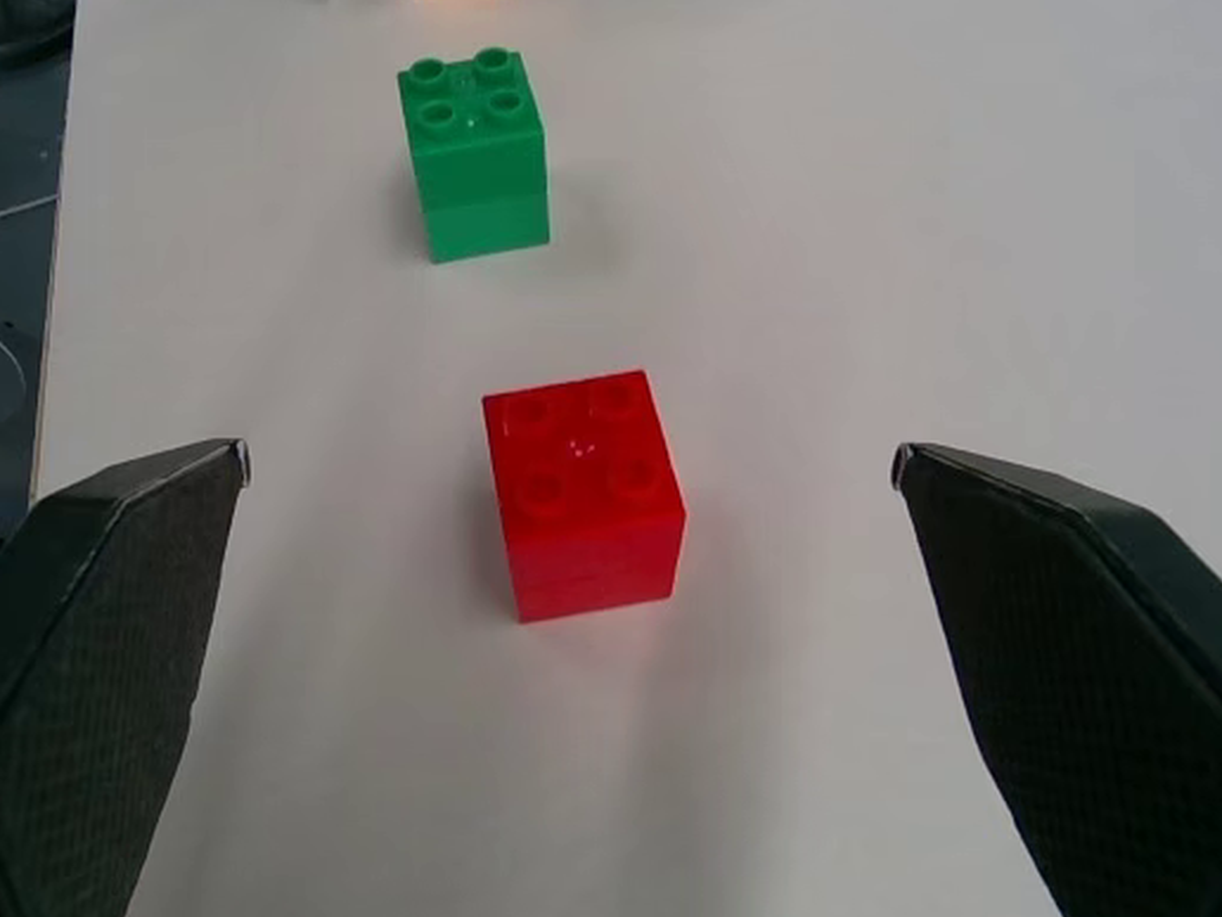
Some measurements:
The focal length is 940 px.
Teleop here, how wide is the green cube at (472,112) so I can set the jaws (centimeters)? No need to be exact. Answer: Approx. 3 centimeters
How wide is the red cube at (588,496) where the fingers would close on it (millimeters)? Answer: Approx. 28 millimeters
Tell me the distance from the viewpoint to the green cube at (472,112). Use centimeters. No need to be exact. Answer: Approx. 21 centimeters
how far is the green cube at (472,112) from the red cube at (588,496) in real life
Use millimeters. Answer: Approx. 99 millimeters
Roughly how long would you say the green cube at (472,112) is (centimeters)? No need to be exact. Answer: Approx. 4 centimeters
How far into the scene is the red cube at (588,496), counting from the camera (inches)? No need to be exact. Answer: Approx. 6 inches
